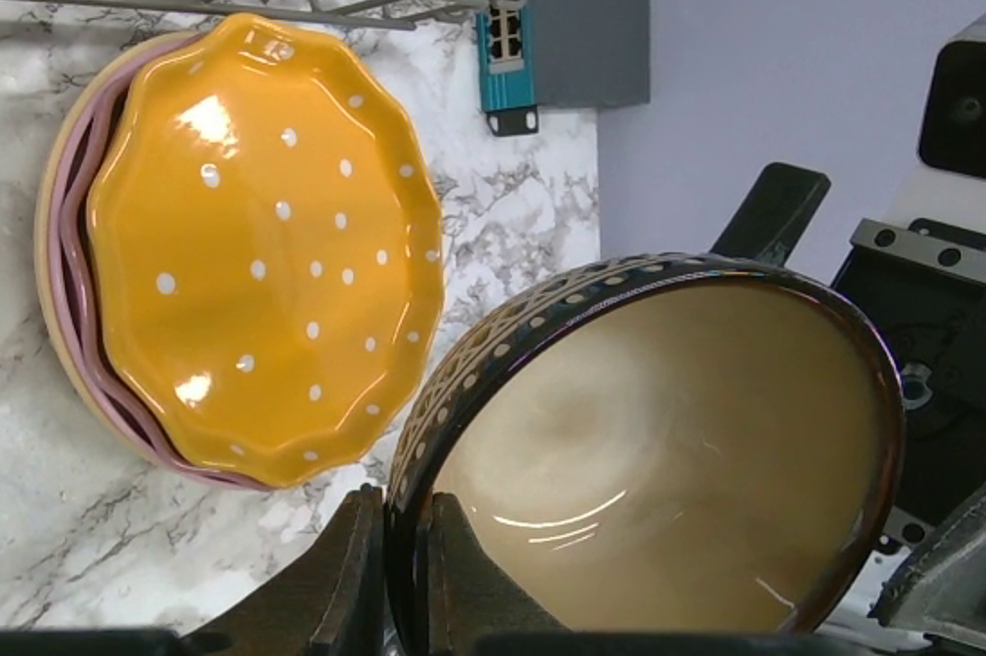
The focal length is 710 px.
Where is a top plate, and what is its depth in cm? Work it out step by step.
Pixel: (265, 211)
Opposite edges: (240, 16), (295, 481)
Size in pixels = √((295 - 240)² + (481 - 16)²) = 468 px
Actual size ≈ 19.1 cm
Distance = focal length × actual size / size in pixels = 710 × 19.1 / 468 = 29.0 cm
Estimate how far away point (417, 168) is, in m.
0.36
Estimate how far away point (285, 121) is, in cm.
30.6
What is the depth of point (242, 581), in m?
0.39
